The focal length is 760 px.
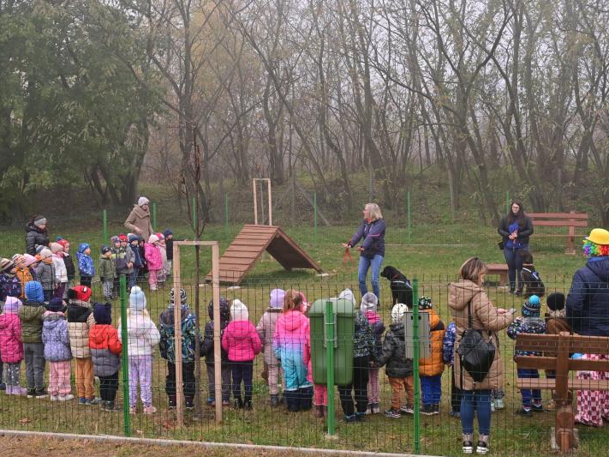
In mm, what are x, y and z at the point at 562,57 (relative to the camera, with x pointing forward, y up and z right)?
(24841, 5537, 8332)

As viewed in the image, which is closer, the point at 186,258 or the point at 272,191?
the point at 186,258

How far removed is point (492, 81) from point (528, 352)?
22.0m

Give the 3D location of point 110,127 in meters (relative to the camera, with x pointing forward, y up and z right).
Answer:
(22.36, 2.98, -5.70)

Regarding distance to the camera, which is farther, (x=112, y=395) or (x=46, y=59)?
(x=46, y=59)

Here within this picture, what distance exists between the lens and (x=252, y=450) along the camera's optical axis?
6040mm

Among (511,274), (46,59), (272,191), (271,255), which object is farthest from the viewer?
(272,191)

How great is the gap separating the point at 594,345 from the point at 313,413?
249 cm

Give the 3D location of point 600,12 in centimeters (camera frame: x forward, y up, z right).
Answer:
(2083, 585, 802)

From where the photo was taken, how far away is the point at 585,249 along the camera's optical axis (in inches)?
273

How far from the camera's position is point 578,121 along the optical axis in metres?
25.8

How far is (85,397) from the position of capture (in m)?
7.42

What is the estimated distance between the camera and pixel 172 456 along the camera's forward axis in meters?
6.01

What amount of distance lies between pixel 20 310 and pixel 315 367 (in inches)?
123

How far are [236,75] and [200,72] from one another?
221 centimetres

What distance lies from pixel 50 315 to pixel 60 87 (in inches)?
637

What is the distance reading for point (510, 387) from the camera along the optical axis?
7.59 m

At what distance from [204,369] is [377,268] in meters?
4.00

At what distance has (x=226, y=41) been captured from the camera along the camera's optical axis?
26.1 m

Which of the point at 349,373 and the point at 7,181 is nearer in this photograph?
the point at 349,373

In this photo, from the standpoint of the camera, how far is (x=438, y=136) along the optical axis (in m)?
26.8

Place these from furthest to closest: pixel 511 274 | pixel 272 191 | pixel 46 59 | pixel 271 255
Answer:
pixel 272 191
pixel 46 59
pixel 271 255
pixel 511 274

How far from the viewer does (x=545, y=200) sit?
22848 mm
